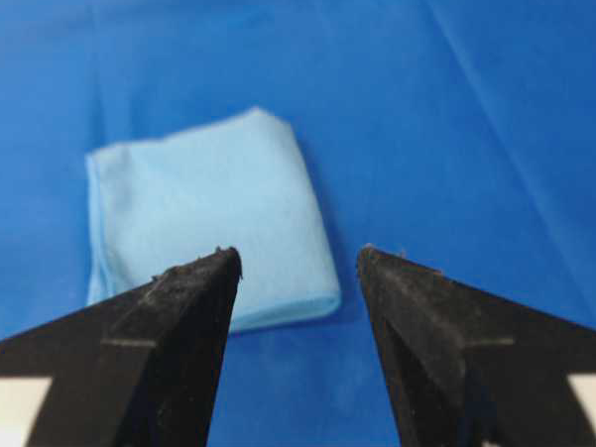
Q1. What's the distance from my viewpoint to point (267, 189)? Roughly is fine. Use a full sentence.
A1. Point (267, 189) appears at a camera distance of 41 cm.

Q2. Using depth, how far is point (564, 226) from point (267, 189)? Roughly is fine. Use a full sentence.
A2. The estimated distance from point (267, 189) to point (564, 226) is 19 cm.

Q3. what is distance of point (333, 427) to the camera
Roughly is fine. Use a full sentence.
A3. The depth of point (333, 427) is 33 cm.

Q4. What's the range from the camera to point (527, 197)? Roughly is fine. Use a full sentence.
A4. The camera sees point (527, 197) at a depth of 42 cm.

